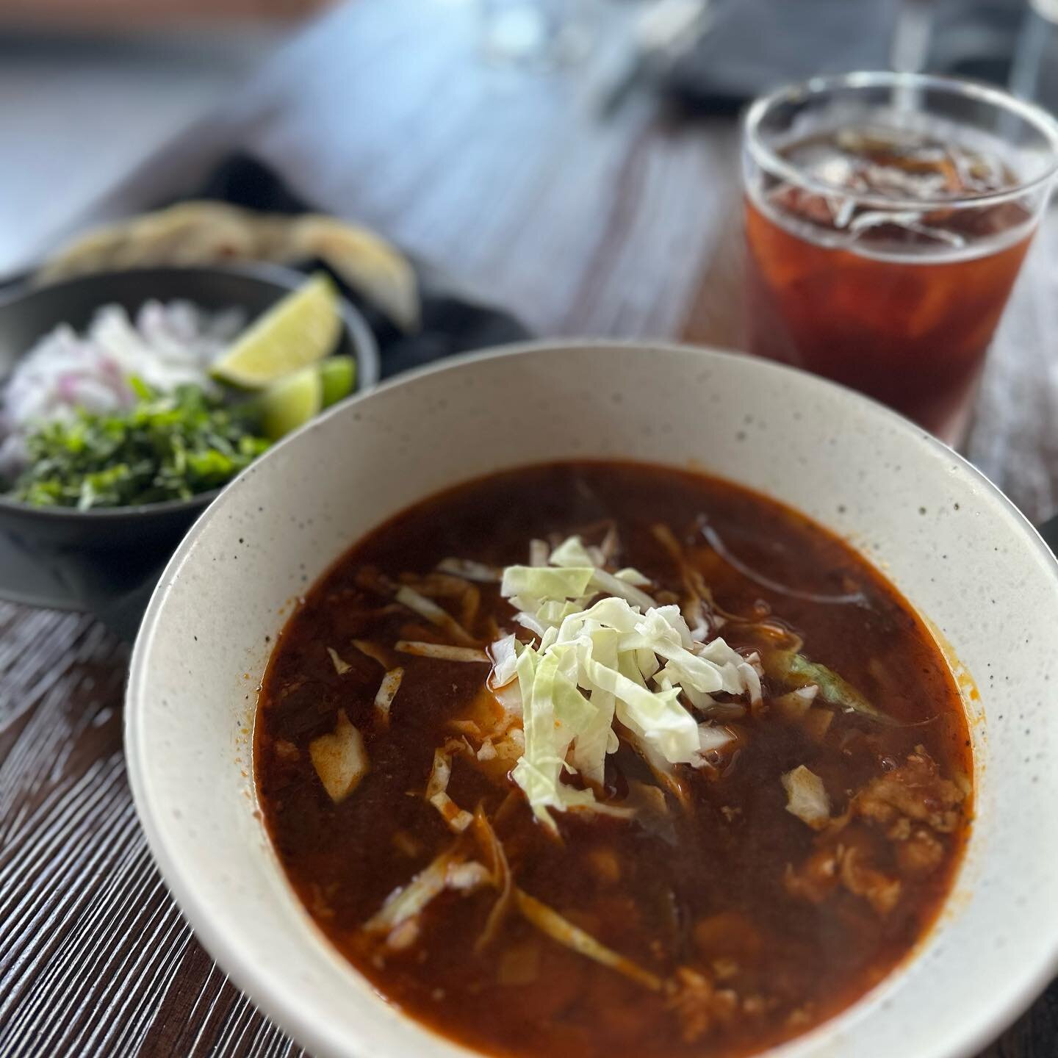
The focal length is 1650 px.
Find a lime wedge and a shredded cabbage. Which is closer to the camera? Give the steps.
Lime wedge: pixel (283, 338), depth: about 52.9 cm
Shredded cabbage: pixel (605, 676), depth: about 38.1 cm
Comparison: 38.1 < 52.9
Closer to the camera: shredded cabbage
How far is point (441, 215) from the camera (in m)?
0.65
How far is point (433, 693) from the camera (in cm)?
40.2
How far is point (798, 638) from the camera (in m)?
0.41
